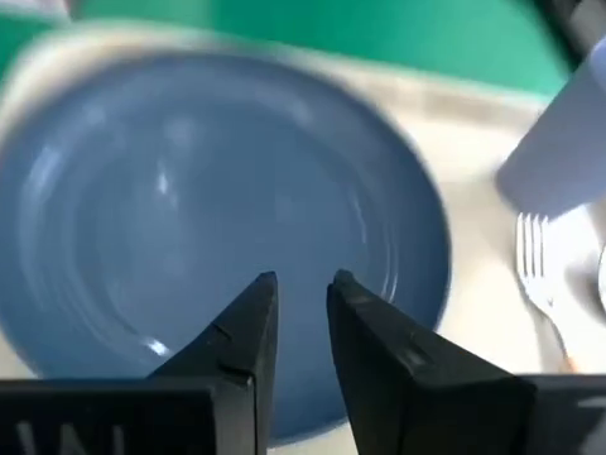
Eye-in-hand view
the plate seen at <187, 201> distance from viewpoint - 26 centimeters
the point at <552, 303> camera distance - 29 centimeters
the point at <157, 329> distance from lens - 21 centimeters
